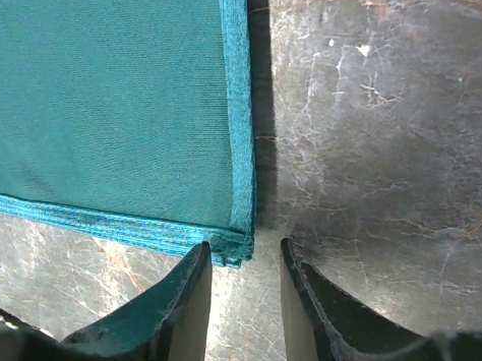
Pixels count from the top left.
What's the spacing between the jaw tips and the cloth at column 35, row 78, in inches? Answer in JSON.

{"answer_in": 4.0}

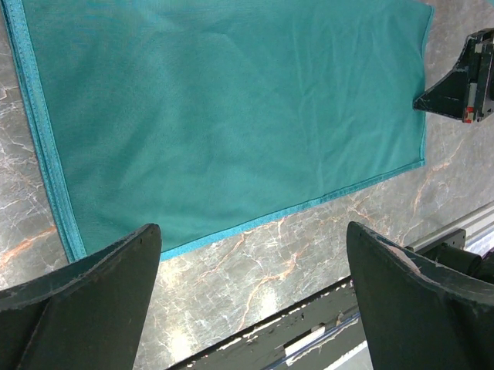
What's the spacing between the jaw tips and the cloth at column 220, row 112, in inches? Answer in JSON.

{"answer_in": 7.0}

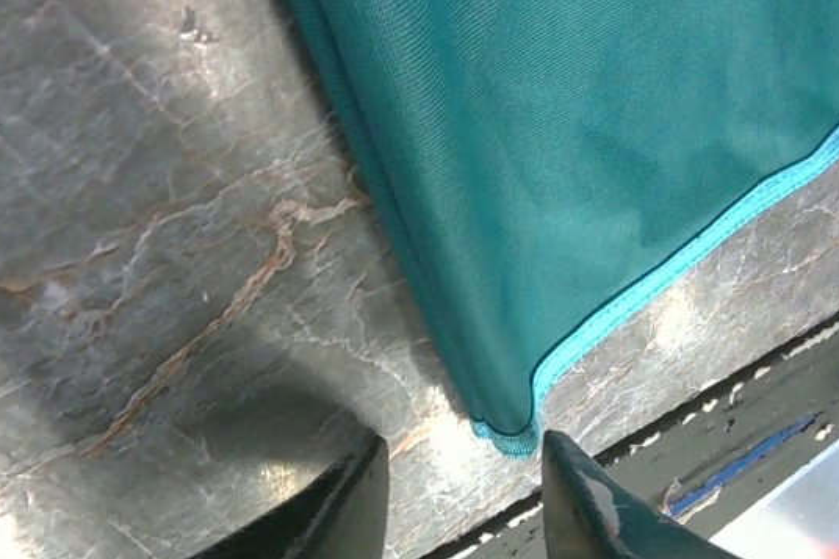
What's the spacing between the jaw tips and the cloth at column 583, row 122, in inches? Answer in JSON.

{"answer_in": 2.8}

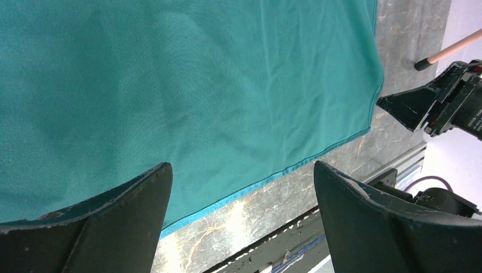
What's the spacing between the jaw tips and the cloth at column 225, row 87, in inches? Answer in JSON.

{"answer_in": 4.1}

